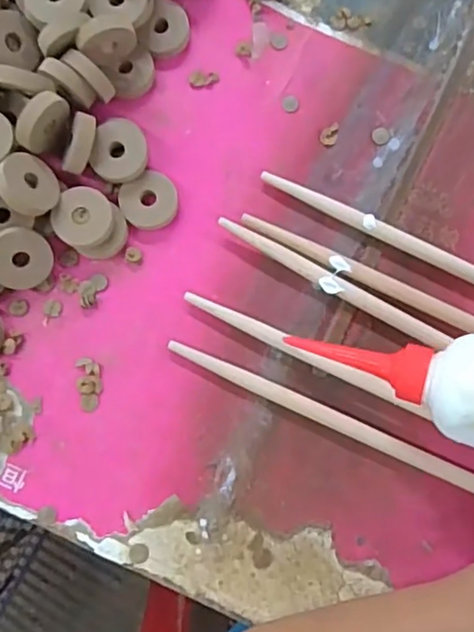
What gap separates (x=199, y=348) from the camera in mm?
354

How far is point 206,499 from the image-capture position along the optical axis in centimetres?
34.4

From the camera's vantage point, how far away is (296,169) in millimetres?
370

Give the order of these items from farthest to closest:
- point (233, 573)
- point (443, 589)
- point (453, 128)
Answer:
point (453, 128)
point (233, 573)
point (443, 589)

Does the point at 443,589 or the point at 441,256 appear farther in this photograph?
the point at 441,256

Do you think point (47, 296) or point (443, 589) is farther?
point (47, 296)

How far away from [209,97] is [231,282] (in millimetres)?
121

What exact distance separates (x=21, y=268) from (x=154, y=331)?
84 mm

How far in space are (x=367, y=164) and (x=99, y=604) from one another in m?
0.832

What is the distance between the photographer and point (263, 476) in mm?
347

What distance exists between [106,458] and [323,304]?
0.156 metres

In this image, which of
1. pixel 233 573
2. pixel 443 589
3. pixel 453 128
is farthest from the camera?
pixel 453 128

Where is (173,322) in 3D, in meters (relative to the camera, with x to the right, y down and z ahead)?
(-0.038, 0.004, 0.356)

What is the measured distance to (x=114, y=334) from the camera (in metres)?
0.355

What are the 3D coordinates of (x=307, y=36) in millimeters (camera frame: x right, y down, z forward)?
(46, -183, 382)

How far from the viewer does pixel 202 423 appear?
13.80 inches

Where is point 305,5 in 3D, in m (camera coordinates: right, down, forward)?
(0.045, -0.206, 0.384)

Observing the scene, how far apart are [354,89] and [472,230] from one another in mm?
118

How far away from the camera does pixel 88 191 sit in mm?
347

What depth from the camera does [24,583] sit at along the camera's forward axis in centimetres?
95.0

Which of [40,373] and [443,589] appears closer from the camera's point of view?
[443,589]

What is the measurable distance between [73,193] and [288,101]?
14.7 centimetres

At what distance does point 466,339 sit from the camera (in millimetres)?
302
